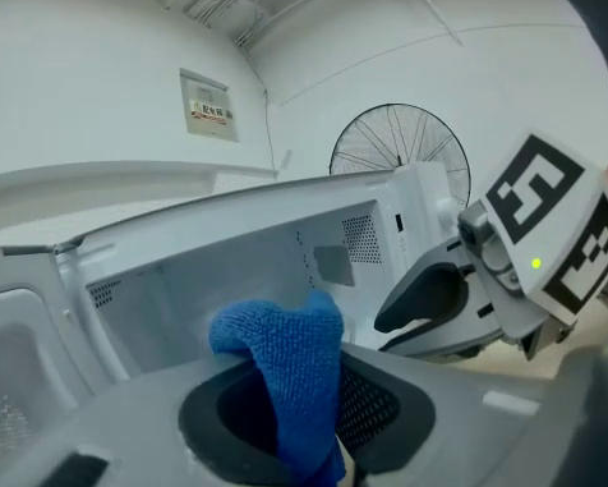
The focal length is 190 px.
1. If I drew a straight line from the blue cloth seen at (285, 366) to the spot at pixel (305, 212), how long would it be? Give it in centimetres. Roughly is fine. Say it as you would aloud.
thirteen centimetres
2. From the camera's point of view, is the spot at pixel (296, 147) more than 84 centimetres away? Answer yes or no.
yes
3. Compute the depth of the blue cloth seen at (285, 366) in camera coordinates. Give it in centimetres. Roughly is fine. Say it as you would aloud.
six centimetres
